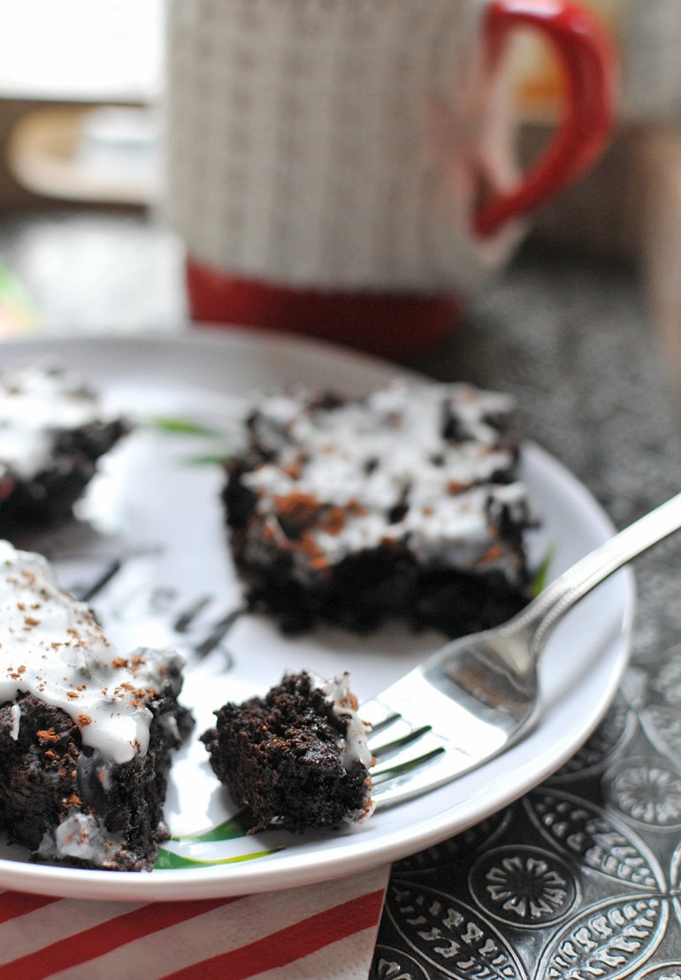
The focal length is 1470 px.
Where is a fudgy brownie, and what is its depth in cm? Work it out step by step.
Position in the image: (383, 509)
Edges: (226, 503), (530, 512)
Size in the image = √((530 - 226)² + (512 - 503)²) = 304 px
Physical size ≈ 5.8 cm
Depth = focal length · physical size / size in the image = 1470 · 5.8 / 304 = 28.0 cm
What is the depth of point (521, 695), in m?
0.25
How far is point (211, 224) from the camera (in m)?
0.34
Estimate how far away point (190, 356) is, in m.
0.34
